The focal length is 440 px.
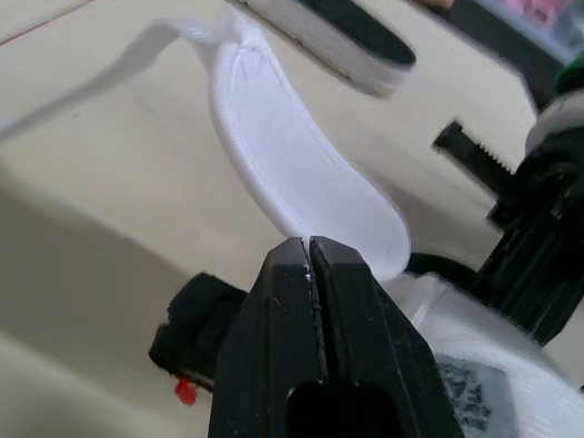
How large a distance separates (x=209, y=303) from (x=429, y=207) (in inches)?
7.70

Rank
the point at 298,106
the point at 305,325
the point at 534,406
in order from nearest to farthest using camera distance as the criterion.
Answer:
the point at 305,325 → the point at 534,406 → the point at 298,106

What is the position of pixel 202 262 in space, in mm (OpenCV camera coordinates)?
(-33, 16, 162)

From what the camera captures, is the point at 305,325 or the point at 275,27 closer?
the point at 305,325

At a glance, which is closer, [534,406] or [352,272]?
[352,272]

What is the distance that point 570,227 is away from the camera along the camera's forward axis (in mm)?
169

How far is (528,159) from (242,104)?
0.145 m

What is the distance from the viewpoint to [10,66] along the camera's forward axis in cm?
17.5

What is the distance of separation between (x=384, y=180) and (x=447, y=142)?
83mm

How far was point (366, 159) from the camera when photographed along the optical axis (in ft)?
0.903

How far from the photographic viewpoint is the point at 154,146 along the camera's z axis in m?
0.186

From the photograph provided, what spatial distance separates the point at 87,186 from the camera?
157mm

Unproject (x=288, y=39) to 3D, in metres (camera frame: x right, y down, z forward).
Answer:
(-0.003, -0.133, 0.325)

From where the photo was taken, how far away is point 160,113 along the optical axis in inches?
7.91

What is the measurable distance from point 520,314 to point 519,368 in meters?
0.063

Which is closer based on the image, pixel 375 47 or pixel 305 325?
pixel 305 325

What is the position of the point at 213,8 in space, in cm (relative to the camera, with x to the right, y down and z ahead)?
(-5.4, -14.5, 29.9)

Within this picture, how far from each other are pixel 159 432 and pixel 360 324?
0.273 ft

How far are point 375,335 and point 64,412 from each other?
0.300 ft

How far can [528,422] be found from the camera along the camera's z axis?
0.314ft

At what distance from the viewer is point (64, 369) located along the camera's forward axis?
0.382 ft

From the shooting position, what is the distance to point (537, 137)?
200 mm

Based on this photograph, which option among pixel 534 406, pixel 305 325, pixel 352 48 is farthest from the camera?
pixel 352 48
